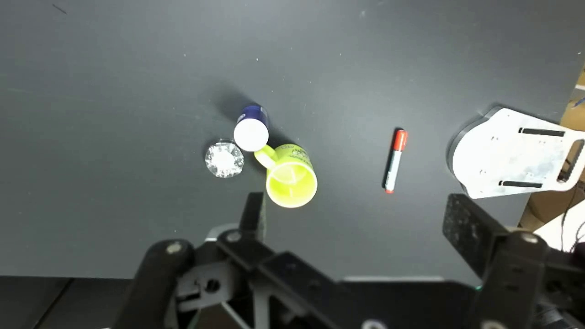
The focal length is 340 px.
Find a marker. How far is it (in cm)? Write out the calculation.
Pixel: (401, 134)
Edge pixels: (388, 192), (402, 130)
Apparent size = sqrt((402 - 388)^2 + (192 - 130)^2) = 64 px
Physical size ≈ 13.2 cm
Depth = focal length * physical size / apparent size = 340 * 13.2 / 64 = 70.1 cm
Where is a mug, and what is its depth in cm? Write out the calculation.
Pixel: (291, 178)
Edge pixels: (278, 146), (299, 206)
Apparent size = sqrt((299 - 278)^2 + (206 - 146)^2) = 64 px
Physical size ≈ 11.7 cm
Depth = focal length * physical size / apparent size = 340 * 11.7 / 64 = 62.2 cm
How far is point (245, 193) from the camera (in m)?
0.68
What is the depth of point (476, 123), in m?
0.64
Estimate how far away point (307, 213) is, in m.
0.70
